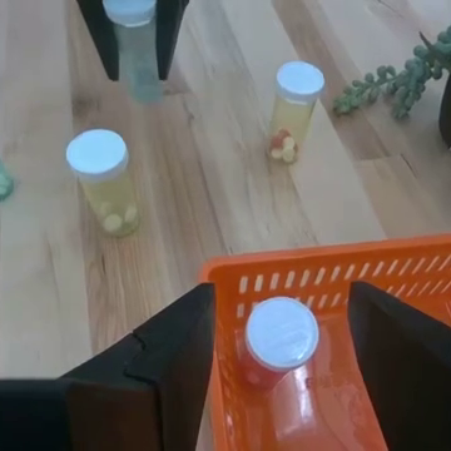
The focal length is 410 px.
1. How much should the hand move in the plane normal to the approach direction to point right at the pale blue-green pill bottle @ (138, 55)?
6.7 centimeters left; 6.6 centimeters up
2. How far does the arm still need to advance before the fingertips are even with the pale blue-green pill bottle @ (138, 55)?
13.8 centimeters
